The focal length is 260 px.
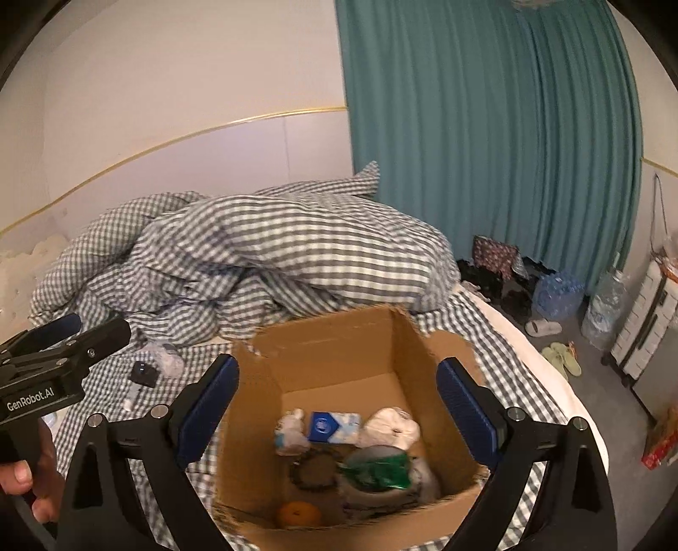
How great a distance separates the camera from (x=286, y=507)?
0.228m

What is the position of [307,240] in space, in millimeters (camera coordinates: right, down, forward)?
(-50, -67, 399)

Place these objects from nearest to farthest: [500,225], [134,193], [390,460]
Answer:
[390,460], [134,193], [500,225]

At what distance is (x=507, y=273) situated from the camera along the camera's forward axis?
5.483 feet

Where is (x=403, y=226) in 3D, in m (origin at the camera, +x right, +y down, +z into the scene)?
(0.120, -0.109, 0.473)

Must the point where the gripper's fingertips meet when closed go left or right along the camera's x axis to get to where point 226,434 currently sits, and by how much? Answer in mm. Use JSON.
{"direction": "left", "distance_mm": 121}

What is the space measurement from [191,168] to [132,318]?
94.1cm

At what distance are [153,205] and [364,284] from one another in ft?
1.980

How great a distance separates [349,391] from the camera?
426mm

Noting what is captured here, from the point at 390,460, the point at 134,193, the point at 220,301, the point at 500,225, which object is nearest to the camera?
the point at 390,460

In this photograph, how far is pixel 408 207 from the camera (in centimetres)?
153.6

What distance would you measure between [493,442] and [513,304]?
1.741 metres

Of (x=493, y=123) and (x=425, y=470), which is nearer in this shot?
(x=425, y=470)

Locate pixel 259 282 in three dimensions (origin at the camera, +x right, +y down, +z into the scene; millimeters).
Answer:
(-166, -5, 527)

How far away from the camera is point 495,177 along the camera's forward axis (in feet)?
5.045

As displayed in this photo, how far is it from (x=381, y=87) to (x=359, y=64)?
0.182m

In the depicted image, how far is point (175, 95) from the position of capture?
0.891 meters

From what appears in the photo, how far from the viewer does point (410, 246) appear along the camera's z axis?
0.422 m

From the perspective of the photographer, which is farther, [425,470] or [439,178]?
[439,178]

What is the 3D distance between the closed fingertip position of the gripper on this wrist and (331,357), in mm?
296

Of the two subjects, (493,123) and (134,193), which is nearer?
(134,193)

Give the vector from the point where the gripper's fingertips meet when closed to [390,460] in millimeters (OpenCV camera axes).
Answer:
(56, 160, 112)

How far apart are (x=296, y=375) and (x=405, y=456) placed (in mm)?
233

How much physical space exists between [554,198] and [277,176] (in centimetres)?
205.2

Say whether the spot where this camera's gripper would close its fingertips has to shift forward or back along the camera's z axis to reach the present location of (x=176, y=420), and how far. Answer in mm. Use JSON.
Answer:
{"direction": "back", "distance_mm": 64}

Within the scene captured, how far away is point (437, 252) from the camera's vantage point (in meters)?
0.456

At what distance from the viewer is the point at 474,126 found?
1.326 metres
